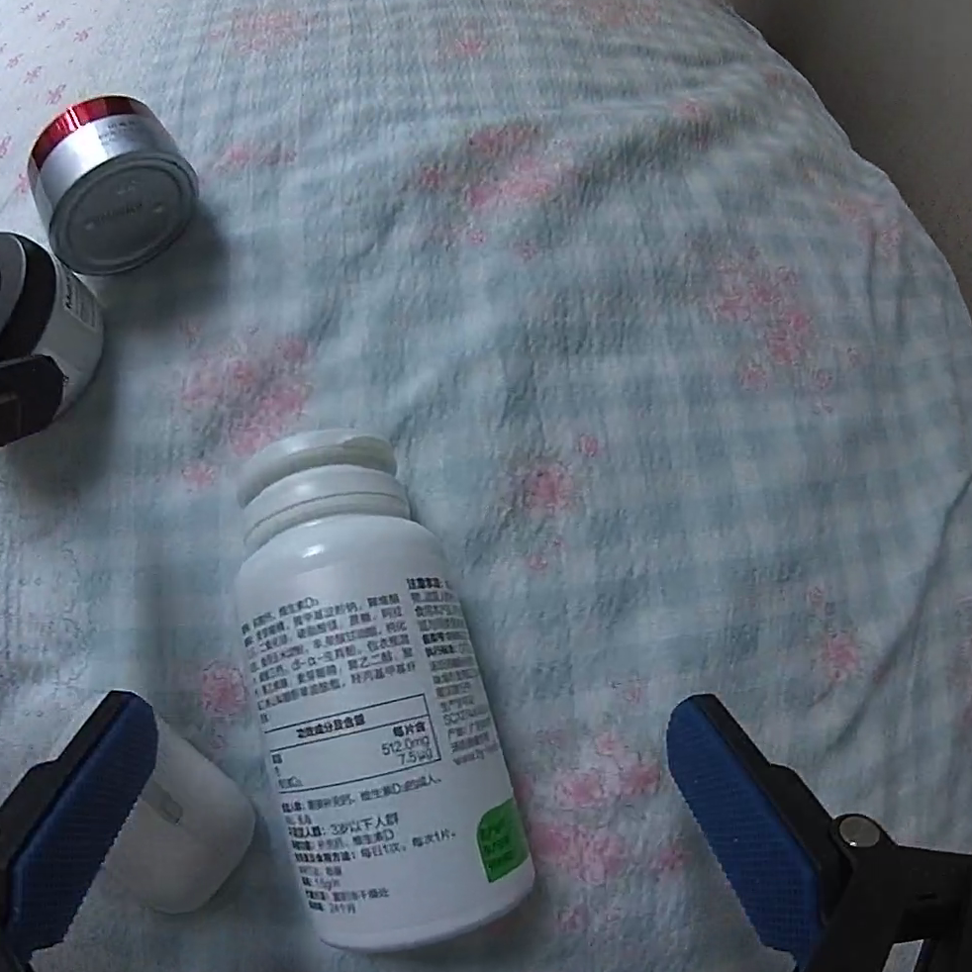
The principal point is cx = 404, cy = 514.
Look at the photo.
Along the camera axes (x right, y down, z forward), how far is the white pill bottle from the camera in each direction? Give signed values in inches.
(-0.1, 1.6, 4.0)
Roughly where is the black-lidded jar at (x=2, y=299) relative to the camera, in inches? Use x right, y down, z forward for the axes and give x, y, z.
(-4.4, -2.5, 5.1)
